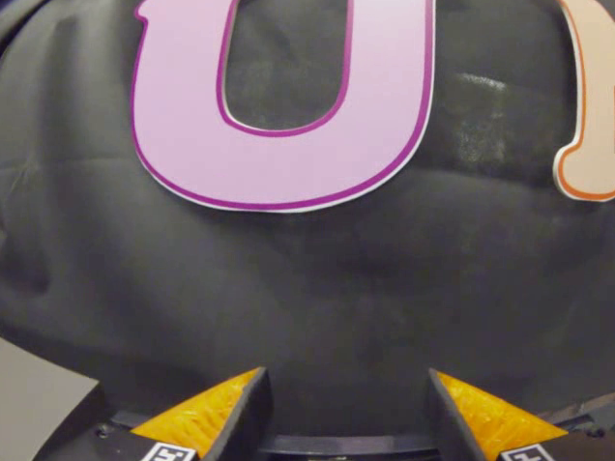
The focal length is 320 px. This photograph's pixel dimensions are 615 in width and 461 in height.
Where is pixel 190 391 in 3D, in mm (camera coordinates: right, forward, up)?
(-157, 329, -223)

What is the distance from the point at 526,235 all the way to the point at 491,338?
127mm

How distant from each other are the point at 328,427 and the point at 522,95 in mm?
453

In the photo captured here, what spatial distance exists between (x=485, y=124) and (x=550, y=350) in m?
0.295

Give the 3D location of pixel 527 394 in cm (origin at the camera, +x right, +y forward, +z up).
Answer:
(27.5, 28.0, -24.1)

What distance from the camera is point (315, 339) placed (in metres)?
0.285

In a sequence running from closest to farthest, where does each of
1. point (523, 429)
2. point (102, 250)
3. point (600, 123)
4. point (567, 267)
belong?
point (523, 429)
point (600, 123)
point (567, 267)
point (102, 250)

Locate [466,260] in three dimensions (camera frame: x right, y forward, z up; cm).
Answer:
(13.3, 24.1, -2.7)

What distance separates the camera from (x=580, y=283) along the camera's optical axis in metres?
0.231

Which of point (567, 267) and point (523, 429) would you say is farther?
point (567, 267)

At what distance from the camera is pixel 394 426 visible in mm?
310

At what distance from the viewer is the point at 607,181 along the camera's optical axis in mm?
186

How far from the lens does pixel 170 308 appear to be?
29.8 centimetres

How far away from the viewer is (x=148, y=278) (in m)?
0.292

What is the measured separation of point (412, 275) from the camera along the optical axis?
0.827 feet

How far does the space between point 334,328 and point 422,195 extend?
0.514ft

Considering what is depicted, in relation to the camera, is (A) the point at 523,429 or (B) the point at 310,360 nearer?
(A) the point at 523,429

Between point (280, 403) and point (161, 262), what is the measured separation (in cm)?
22.3

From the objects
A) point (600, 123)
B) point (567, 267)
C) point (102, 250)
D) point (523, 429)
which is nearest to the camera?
point (523, 429)

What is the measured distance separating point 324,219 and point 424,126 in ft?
0.369

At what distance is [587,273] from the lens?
0.744 ft

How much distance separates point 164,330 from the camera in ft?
1.004
